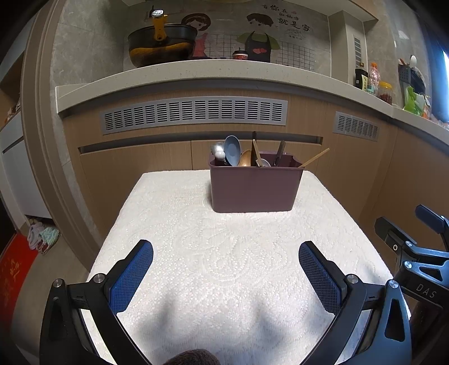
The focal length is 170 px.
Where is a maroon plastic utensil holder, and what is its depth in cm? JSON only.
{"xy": [242, 189], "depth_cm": 31.9}
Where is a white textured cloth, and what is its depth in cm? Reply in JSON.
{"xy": [225, 287], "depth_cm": 20.8}
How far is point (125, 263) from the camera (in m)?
0.077
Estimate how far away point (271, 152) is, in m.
0.364
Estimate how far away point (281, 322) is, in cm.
15.8
